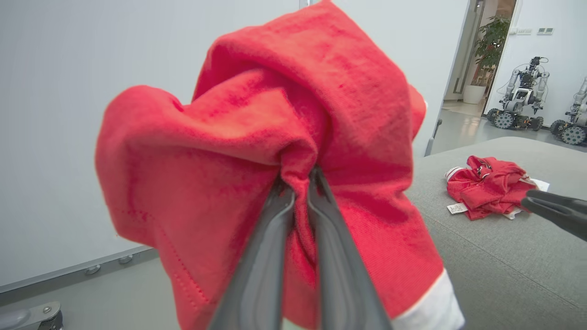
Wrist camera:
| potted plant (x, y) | (x=493, y=43) |
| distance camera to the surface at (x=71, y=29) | 42.3 centimeters. |
